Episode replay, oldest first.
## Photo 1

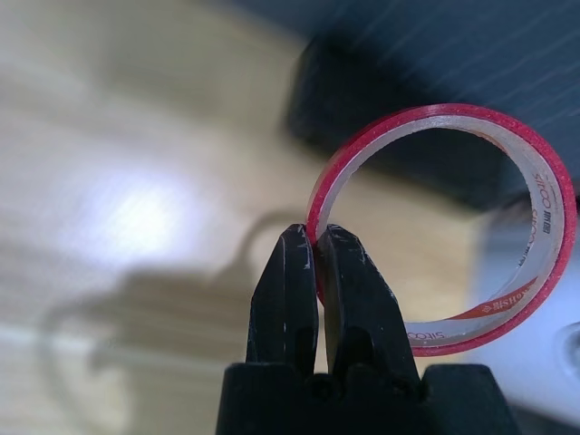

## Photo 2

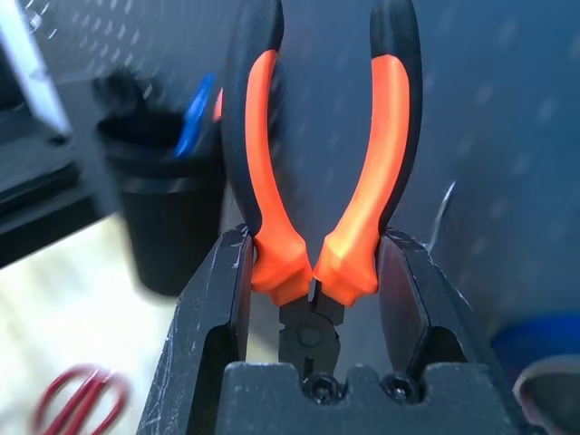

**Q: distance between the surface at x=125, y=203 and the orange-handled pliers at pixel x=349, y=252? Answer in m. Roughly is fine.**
about 0.16 metres

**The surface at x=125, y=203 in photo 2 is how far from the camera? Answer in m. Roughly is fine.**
about 0.23 metres

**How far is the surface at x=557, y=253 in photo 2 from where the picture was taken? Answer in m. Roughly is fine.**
about 0.17 metres

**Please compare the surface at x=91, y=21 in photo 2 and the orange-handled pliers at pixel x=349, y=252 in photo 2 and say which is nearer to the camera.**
the orange-handled pliers at pixel x=349, y=252 in photo 2

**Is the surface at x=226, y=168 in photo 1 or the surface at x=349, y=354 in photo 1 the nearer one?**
the surface at x=349, y=354 in photo 1

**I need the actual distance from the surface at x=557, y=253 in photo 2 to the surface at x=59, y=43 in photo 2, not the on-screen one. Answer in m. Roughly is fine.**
about 0.56 metres

